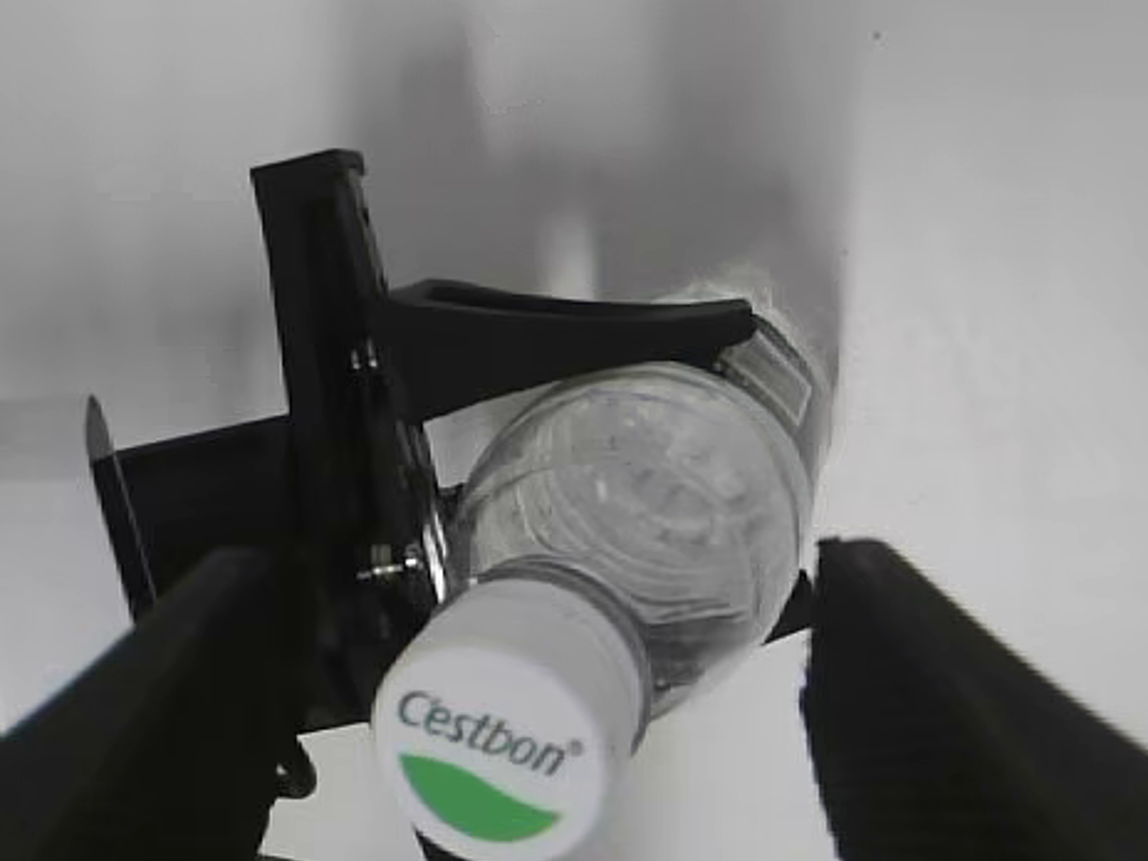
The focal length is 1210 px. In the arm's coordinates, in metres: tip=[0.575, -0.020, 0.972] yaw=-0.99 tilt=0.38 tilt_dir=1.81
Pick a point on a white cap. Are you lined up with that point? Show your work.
White cap: pixel (510, 711)
Where the gripper would land: (813, 258)
Gap right in the picture ≈ -0.013 m
Gap up in the picture ≈ -0.025 m
Picture right, in the arm's axes = (cos(yaw), sin(yaw)) = (cos(-0.99), sin(-0.99)) = (0.549, -0.836)
Picture up, in the arm's axes = (-sin(yaw), cos(yaw)) = (0.836, 0.549)
Move = gap right × picture right + gap up × picture up = -0.013 × (0.549, -0.836) + (-0.025) × (0.836, 0.549) = (-0.028, -0.003) m
New position = tip + move = (0.575, -0.020) + (-0.028, -0.003) = (0.547, -0.023) m
Distance to move = √((-0.028)² + (-0.003)²) = 0.028 m
Lined up (within 0.02 m)? 0.028 ≥ 0.02, so no
